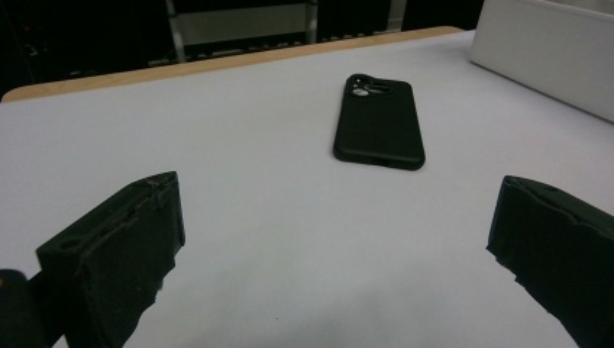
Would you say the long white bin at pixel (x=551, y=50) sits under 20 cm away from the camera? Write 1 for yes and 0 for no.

0

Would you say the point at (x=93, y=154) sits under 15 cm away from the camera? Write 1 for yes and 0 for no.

0

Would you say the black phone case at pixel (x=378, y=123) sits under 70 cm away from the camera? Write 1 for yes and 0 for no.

1

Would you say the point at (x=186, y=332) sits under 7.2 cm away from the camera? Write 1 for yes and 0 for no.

0

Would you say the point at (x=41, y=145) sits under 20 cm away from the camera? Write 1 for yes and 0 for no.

0

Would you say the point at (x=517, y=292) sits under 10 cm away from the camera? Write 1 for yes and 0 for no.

0

